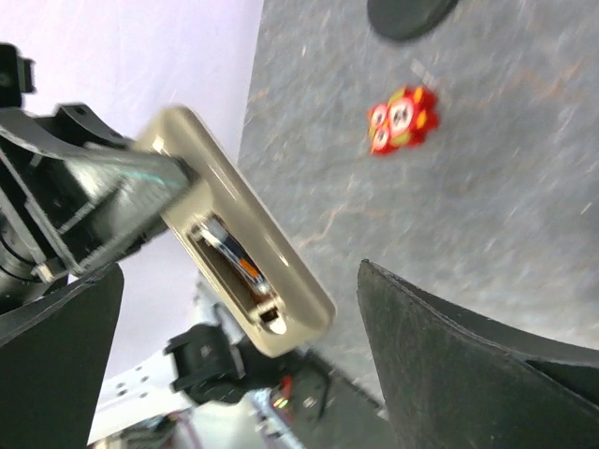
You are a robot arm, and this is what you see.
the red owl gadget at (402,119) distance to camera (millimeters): 379
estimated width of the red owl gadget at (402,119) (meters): 0.064
